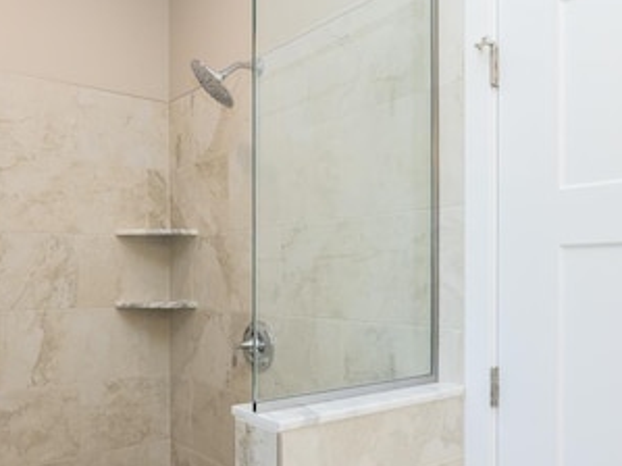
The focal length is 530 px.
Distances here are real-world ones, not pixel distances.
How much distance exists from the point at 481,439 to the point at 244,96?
133 cm

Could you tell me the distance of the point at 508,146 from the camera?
132 cm

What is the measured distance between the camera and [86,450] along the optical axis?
6.34ft

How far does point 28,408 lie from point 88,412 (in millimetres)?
246

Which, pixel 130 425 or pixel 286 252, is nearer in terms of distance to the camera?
pixel 286 252

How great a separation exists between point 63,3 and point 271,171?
4.64 feet

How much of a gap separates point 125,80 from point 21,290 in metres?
0.99

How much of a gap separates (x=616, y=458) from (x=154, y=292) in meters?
1.67

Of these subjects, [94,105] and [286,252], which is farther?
[94,105]

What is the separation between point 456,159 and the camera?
1.41m

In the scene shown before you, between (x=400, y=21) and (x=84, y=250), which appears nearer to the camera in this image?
(x=400, y=21)

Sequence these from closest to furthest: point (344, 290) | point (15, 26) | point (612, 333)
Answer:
point (612, 333) < point (344, 290) < point (15, 26)

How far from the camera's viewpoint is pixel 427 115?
1.48 meters

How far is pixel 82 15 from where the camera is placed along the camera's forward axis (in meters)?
2.09

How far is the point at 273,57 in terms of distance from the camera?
4.24 ft

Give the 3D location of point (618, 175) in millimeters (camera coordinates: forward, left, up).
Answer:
(1165, -570, 101)

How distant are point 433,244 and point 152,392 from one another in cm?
138

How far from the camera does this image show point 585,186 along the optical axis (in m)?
1.20

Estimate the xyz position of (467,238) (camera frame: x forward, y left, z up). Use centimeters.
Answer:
(137, -36, -2)

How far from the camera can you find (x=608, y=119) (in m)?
1.19

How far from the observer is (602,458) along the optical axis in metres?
1.15

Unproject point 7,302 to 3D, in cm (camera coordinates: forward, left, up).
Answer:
(177, 113, -26)

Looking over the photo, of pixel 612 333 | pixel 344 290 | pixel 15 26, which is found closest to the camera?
pixel 612 333
